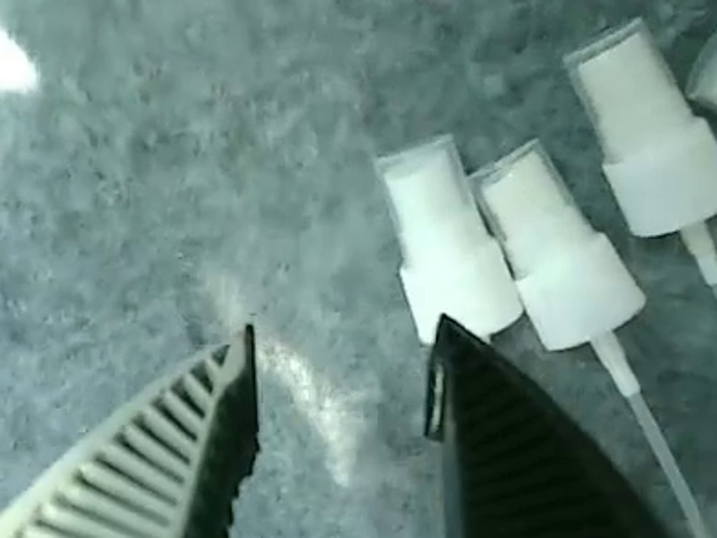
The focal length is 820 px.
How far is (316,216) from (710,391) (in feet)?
0.309

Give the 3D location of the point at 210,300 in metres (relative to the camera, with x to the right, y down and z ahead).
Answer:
(-0.033, 0.007, 0.182)

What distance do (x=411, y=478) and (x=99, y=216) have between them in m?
0.092

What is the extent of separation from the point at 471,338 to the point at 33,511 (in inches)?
2.62

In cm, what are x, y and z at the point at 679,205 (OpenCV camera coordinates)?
(6.1, -1.2, 15.8)

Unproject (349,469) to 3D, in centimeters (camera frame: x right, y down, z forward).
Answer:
(-0.2, 4.6, 19.0)

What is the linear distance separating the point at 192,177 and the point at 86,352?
0.048 meters

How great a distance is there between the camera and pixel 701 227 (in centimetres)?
17.3

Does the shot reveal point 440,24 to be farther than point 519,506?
Yes

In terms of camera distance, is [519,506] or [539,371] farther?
[539,371]

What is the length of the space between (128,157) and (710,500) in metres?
0.150

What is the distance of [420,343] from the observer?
18.2 centimetres

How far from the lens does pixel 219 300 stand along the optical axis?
182 millimetres

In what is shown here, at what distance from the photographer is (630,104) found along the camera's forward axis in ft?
0.511

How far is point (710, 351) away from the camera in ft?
0.590

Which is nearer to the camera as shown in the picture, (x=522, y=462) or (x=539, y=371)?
(x=522, y=462)

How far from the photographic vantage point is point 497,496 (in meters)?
0.094

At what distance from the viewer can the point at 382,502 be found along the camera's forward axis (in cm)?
19.1

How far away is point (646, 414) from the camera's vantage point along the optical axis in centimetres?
18.4

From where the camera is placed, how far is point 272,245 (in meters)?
0.179

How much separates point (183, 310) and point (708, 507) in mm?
127
